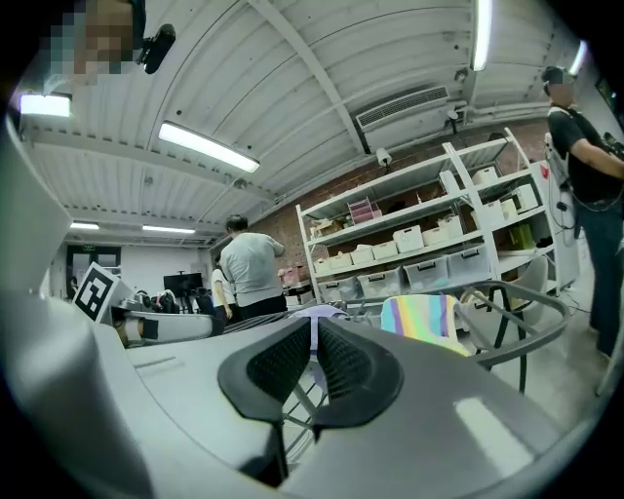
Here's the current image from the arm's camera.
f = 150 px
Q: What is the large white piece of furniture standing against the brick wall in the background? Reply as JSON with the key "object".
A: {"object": "shelving unit"}
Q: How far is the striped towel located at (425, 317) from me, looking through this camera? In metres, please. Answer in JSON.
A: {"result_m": 0.34}
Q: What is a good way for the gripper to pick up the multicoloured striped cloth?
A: Pinch an edge and lift gently.
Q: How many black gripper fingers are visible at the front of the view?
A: There are two black gripper fingers.
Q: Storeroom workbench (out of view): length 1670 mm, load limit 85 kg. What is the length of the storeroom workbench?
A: The storeroom workbench is 1670 mm long.
